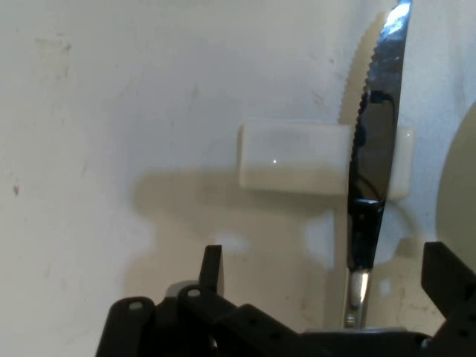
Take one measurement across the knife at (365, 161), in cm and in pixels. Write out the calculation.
Real span ≈ 1.7 cm
Edge pixels: (351, 160), (391, 165)
Span in pixels = √((391 - 351)² + (165 - 160)²) = 40 px
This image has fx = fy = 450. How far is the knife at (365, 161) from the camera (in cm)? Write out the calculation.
Distance = focal length · real span / span in pixels = 450 · 1.7 / 40 = 19.1 cm
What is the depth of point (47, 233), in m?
0.24
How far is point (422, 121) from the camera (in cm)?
20.7
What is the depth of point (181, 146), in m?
0.22
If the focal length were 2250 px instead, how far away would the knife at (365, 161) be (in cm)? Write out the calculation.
Distance = focal length · real span / span in pixels = 2250 · 1.7 / 40 = 95.6 cm
